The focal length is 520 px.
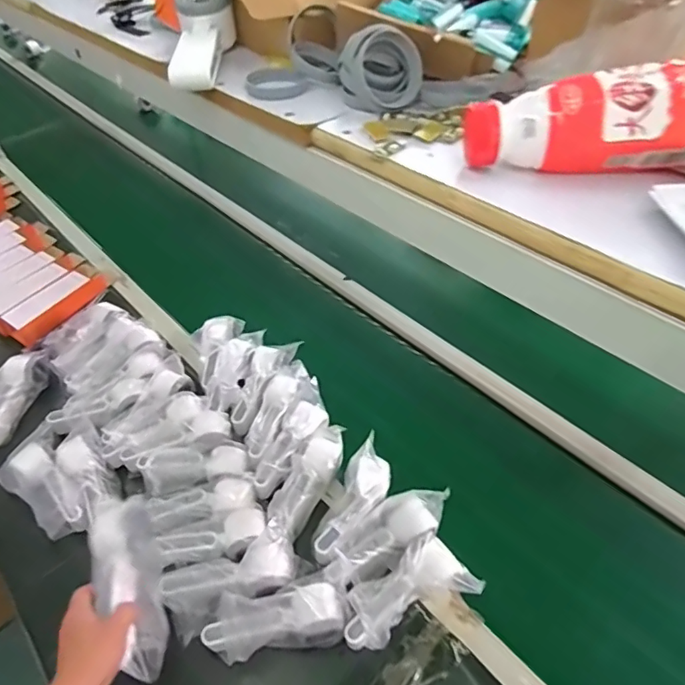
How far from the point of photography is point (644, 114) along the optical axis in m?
0.328

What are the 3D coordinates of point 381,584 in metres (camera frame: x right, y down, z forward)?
(0.046, 0.293, 0.644)

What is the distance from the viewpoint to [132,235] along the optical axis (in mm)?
2028

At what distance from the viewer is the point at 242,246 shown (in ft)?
6.683

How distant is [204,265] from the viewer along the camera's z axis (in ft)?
6.839

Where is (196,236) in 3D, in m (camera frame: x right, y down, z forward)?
(-0.584, -0.424, 2.026)

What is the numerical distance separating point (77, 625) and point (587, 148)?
0.615 metres

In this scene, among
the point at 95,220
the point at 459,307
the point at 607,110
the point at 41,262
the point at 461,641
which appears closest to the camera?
the point at 607,110

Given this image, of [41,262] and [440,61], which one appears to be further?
[41,262]

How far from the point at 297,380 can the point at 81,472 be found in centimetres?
35.6

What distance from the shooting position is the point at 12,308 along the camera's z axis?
1.009 m

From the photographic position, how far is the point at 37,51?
2.209 metres

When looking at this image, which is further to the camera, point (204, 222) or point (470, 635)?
point (204, 222)

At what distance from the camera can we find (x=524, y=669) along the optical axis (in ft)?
2.075

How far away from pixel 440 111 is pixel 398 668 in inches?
23.98

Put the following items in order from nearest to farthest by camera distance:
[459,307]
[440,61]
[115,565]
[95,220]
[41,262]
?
[440,61] → [115,565] → [41,262] → [459,307] → [95,220]

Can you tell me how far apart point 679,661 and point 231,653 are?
45.0 centimetres

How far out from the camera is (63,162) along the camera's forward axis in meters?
1.856

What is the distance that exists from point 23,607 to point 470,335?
103.1 centimetres

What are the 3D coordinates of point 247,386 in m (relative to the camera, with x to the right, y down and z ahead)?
(-0.159, 0.072, 0.857)

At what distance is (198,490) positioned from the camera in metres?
0.743

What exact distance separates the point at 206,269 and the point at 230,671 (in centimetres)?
166.8

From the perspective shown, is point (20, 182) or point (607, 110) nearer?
point (607, 110)
